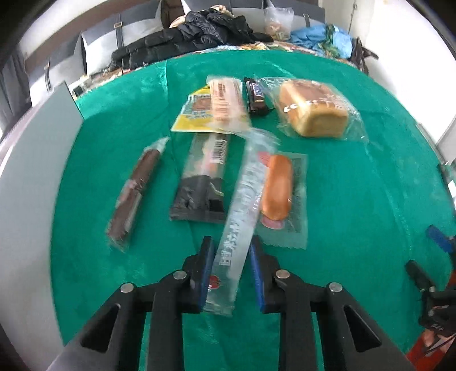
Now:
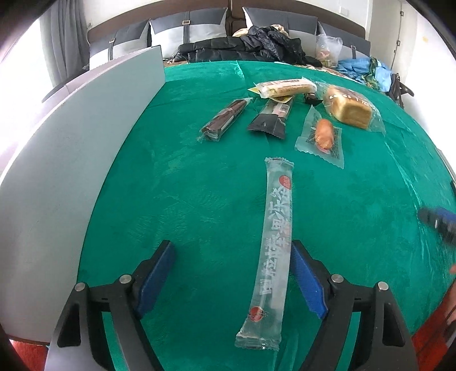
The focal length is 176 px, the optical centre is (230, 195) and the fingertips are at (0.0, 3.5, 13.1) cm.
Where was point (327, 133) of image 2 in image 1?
[279, 195]
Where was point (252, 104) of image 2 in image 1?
[171, 146]
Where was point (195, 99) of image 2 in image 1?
[112, 151]
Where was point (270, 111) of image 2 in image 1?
[198, 166]
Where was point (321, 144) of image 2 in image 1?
[270, 217]
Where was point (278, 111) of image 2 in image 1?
[209, 162]
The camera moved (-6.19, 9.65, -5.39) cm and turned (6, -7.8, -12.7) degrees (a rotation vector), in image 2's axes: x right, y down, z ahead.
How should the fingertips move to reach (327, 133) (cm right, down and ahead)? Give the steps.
In image 1: (279, 195)
Lens distortion: too large to triangulate
Estimated depth ≈ 17.7 cm
Right of the camera ≈ 11.5 cm
Down from the camera ≈ -7.5 cm
From the fingertips = (right, down, depth) − fingertips = (11.5, -7.5, 17.7) − (0.0, 3.5, 13.1) = (11.5, -11.0, 4.6) cm
Between the fingers? no
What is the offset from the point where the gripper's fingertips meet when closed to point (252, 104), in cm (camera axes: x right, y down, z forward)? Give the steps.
In image 1: (171, 146)
Lens distortion: too large to triangulate
Estimated depth ≈ 24.4 cm
Right of the camera ≈ 3.5 cm
Down from the camera ≈ -14.2 cm
From the fingertips = (right, down, depth) − fingertips = (3.5, -14.2, 24.4) − (0.0, 3.5, 13.1) = (3.5, -17.7, 11.3) cm
Between the fingers? no
